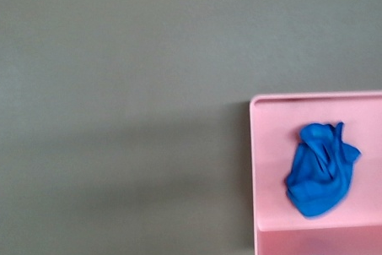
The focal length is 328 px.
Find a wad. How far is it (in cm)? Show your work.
Pixel: (321, 170)
Edges: (308, 216), (334, 125)
Size in pixels = sqrt((334 - 308)^2 + (216 - 125)^2) = 95 px
Actual size ≈ 15.1 cm
Depth = focal length * actual size / size in pixels = 328 * 15.1 / 95 = 52.1 cm
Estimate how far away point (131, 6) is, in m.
0.48
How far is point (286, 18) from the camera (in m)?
0.49
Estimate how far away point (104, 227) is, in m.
0.54
